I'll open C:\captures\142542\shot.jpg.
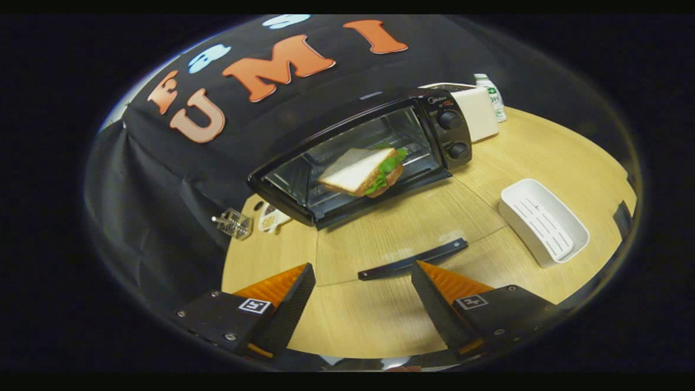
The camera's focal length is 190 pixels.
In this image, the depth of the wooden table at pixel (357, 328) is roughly 8 inches.
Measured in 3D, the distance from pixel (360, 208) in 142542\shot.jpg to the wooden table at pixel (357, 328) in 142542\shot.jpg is 9 inches.
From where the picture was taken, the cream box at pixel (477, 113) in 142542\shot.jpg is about 11 inches away.
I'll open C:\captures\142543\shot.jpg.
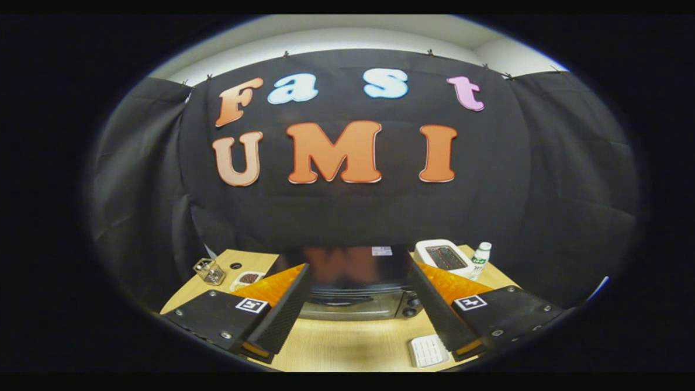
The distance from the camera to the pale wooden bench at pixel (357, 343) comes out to 12 inches.
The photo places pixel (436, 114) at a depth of 25 inches.
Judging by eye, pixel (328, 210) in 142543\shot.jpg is 30 inches from the camera.
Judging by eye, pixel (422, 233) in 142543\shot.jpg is 30 inches from the camera.
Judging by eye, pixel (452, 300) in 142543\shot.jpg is 3 inches from the camera.
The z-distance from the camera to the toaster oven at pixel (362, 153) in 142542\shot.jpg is 13 inches.
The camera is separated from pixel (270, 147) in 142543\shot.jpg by 28 inches.
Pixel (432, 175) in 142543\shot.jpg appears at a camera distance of 28 inches.
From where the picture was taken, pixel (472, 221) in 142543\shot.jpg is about 29 inches away.
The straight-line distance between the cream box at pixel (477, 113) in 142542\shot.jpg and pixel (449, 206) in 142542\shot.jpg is 9 inches.
